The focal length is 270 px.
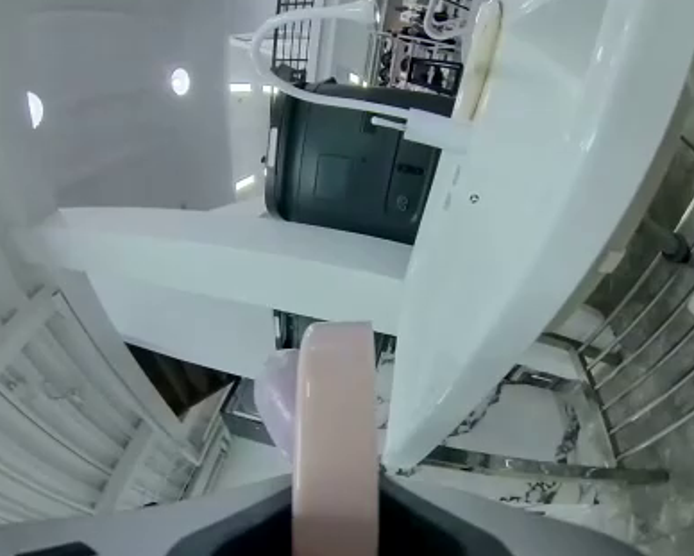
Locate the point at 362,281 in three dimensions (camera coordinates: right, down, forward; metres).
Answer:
(0.043, 0.009, 0.775)

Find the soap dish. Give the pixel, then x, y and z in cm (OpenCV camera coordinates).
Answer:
(333, 446), at (-0.4, 5.1, 7.2)

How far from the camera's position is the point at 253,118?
4548 mm

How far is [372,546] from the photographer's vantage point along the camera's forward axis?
0.179 ft

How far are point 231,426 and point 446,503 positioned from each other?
9.199 feet

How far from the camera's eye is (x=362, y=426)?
0.076 meters

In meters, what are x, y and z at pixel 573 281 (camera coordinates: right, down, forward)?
(0.165, -0.006, 0.167)

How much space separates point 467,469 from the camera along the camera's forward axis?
0.378 meters

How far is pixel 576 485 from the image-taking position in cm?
54.0

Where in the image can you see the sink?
(569, 120)

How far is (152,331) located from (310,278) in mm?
1675

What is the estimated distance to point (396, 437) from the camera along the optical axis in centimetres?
39.9

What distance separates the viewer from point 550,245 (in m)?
0.165

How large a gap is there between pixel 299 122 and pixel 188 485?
4.226 m

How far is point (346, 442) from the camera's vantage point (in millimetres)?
73

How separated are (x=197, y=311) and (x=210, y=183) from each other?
389.6cm

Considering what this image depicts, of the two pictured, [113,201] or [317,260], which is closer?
[317,260]

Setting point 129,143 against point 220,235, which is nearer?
point 220,235

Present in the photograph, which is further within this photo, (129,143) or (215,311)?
(129,143)
